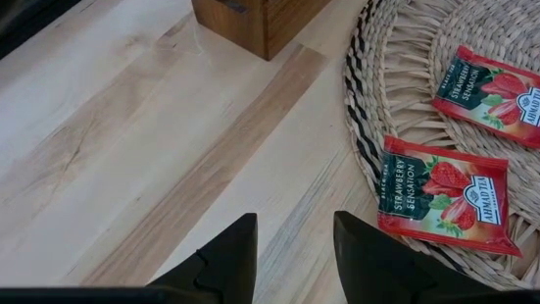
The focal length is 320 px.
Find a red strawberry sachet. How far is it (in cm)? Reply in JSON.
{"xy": [446, 192], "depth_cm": 18.3}
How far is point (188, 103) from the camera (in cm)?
22.7
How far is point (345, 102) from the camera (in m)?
0.22
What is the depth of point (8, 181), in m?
0.20
